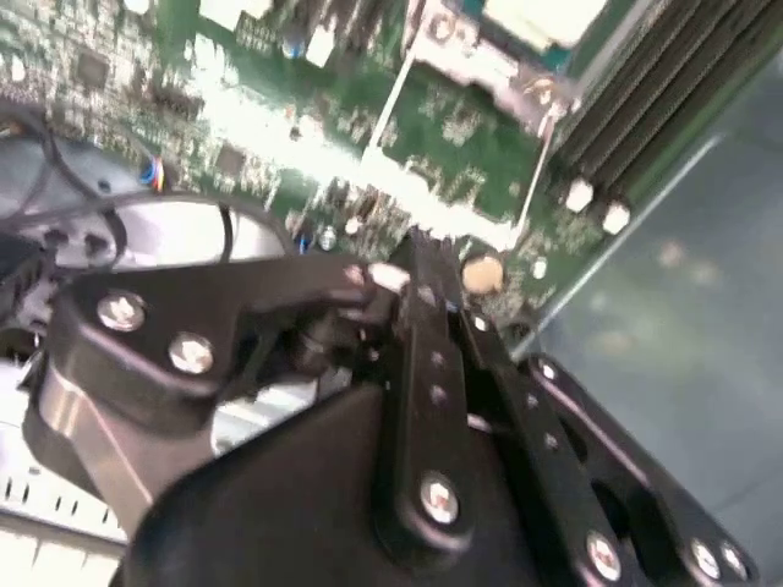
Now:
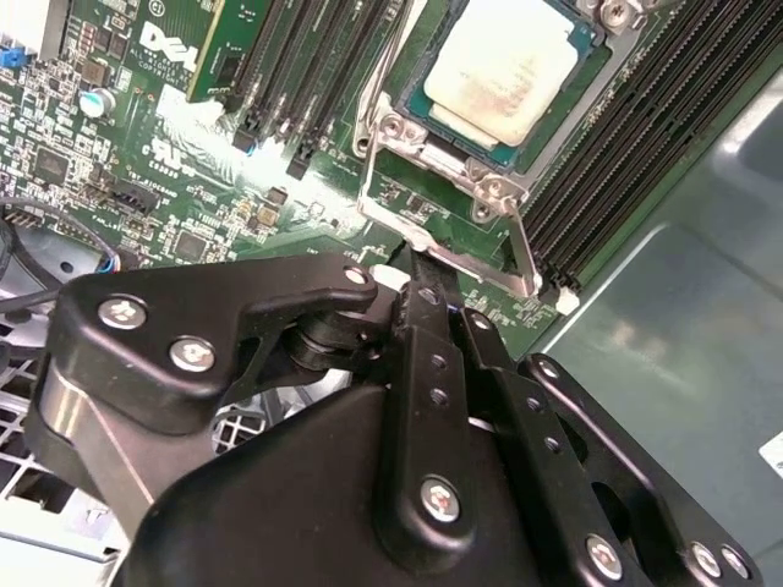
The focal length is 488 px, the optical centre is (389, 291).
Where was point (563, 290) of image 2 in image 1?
[612, 206]
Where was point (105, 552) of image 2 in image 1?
hidden
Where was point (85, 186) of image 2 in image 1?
[125, 93]
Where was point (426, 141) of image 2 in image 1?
[477, 43]
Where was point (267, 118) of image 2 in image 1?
[314, 15]
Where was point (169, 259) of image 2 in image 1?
[209, 175]
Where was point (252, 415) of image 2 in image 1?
hidden
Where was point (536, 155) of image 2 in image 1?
[590, 60]
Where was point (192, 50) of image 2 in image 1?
out of view
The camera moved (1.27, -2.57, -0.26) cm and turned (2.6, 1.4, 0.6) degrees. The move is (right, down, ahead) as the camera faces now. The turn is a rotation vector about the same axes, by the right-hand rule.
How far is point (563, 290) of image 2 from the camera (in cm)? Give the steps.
Match in image 1: (612, 206)
Lens distortion: small
Without the rotation = (612, 206) rotated by (-2.6, -1.4, -0.6) degrees = (596, 227)
Disparity in y = 227 - 290 = -63 px
Pixels from centre = 227 - 291 = -64 px
Depth = (focal length · move down - pixels from centre · move ahead) / disparity = (488 · (-2.57) - (-64) · (-0.26)) / (-63) = (-1254.16 - 16.64) / (-63) = -1270.8 / (-63) = 20.2 cm
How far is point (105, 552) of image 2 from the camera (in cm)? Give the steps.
Match in image 1: hidden, so can't triangulate
Estimated depth ≈ 18.4 cm
